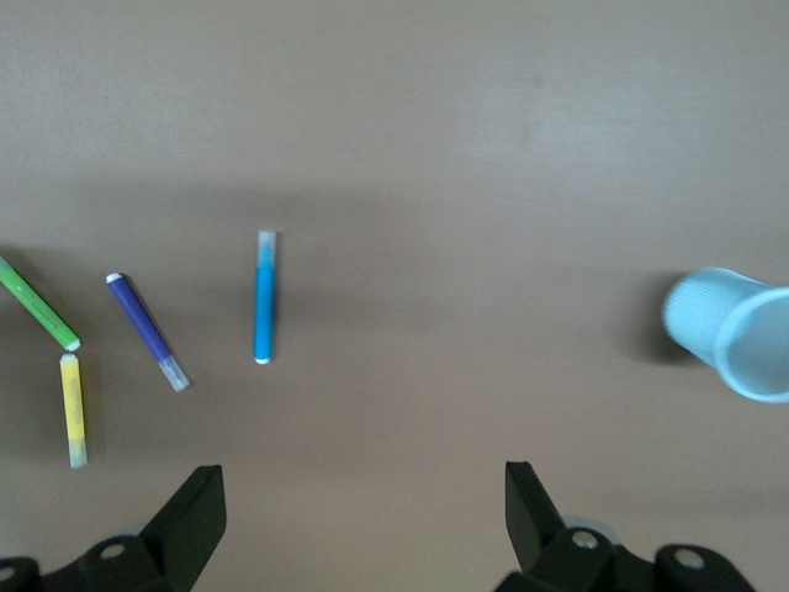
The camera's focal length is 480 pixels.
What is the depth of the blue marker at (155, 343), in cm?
46.9
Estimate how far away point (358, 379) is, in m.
0.482
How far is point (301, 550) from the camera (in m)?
0.544
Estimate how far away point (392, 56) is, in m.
0.401
